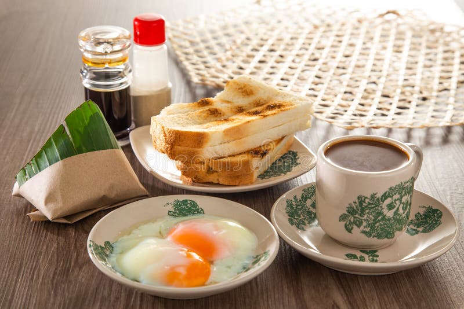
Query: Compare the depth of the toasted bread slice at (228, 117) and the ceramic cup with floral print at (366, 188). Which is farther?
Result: the toasted bread slice
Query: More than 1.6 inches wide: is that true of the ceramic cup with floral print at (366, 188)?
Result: yes
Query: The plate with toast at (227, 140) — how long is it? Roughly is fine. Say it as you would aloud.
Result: six inches
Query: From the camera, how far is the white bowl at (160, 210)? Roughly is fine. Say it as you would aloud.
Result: twenty-six inches
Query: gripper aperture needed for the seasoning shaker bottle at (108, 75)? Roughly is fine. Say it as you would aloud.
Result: two inches
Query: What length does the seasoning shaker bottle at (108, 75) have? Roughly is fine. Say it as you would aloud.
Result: four inches
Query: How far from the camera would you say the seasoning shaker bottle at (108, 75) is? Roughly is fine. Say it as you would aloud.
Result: thirty-two inches
